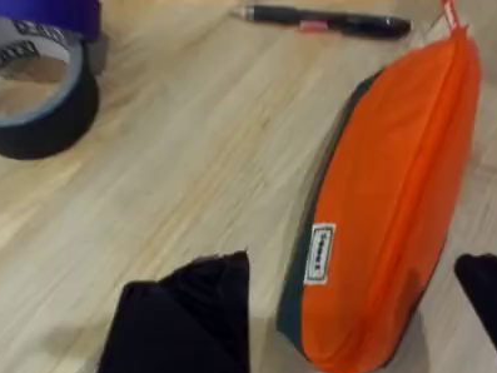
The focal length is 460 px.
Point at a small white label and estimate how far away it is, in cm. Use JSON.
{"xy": [317, 273], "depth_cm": 26.3}
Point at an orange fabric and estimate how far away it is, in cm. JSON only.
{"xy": [397, 167], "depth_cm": 23.8}
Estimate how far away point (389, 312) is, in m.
0.23
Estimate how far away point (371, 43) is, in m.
0.37
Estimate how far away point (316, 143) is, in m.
0.34
